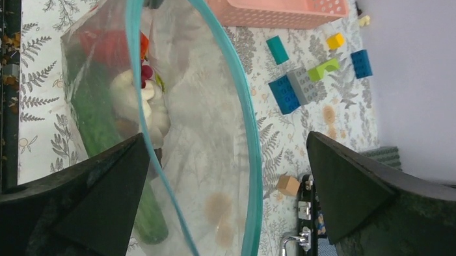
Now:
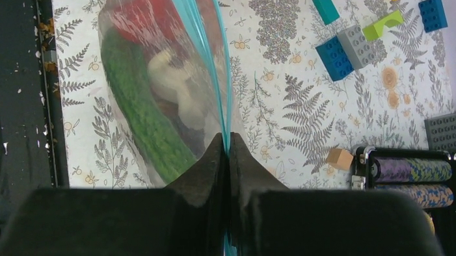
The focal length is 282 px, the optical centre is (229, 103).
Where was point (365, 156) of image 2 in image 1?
[310, 183]
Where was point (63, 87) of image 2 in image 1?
[23, 102]
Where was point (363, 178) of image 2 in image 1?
[309, 203]
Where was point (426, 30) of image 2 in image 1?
[357, 76]
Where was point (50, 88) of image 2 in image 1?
[6, 102]
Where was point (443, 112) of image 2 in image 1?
[372, 146]
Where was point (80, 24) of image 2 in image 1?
[49, 41]
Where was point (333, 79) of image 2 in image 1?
[283, 113]
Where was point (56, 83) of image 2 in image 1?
[15, 98]
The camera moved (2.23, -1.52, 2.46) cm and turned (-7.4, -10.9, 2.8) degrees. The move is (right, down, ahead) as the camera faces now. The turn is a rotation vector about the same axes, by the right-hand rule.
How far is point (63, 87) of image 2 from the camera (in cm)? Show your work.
Match in image 1: (23, 102)
Lens distortion: small
Without the rotation = (23, 102) rotated by (7.4, 10.9, -2.8) degrees = (94, 75)
Disparity in x = 94 - 63 = 31 px
Pixels from centre = 94 - 229 = -135 px
Depth = (focal length * move right - pixels from centre * move ahead) / disparity = (282 * 2.23 - (-135) * 2.46) / 31 = (628.86 - (-332.1)) / 31 = 960.96 / 31 = 31.0 cm
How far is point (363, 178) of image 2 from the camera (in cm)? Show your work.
Match in image 1: (309, 203)
Lens distortion: small
Without the rotation = (309, 203) rotated by (7.4, 10.9, -2.8) degrees = (371, 164)
Disparity in y = 164 - 178 = -14 px
Pixels from centre = 164 - 103 = 61 px
Depth = (focal length * move down - pixels from centre * move ahead) / disparity = (282 * (-1.52) - 61 * 2.46) / (-14) = (-428.64 - 150.06) / (-14) = -578.7 / (-14) = 41.3 cm
